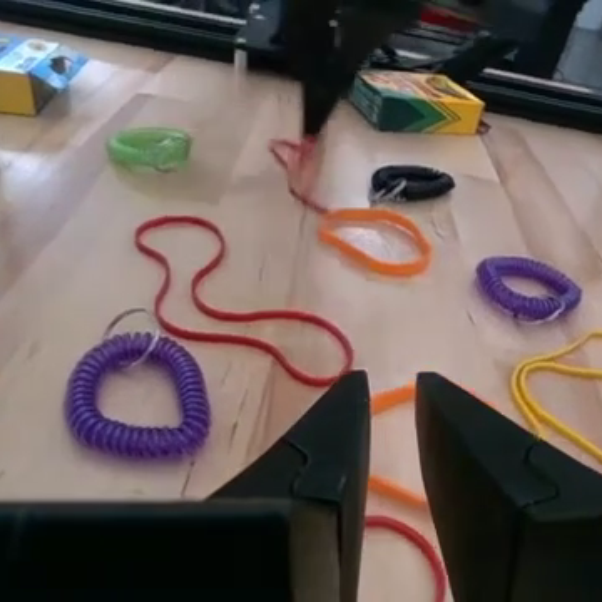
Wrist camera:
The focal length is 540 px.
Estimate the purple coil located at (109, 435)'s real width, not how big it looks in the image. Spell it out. four centimetres
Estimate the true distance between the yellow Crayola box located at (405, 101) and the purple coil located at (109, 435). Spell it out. thirty-five centimetres
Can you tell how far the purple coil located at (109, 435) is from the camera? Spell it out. seventeen centimetres
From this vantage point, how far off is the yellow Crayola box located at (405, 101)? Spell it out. forty-three centimetres
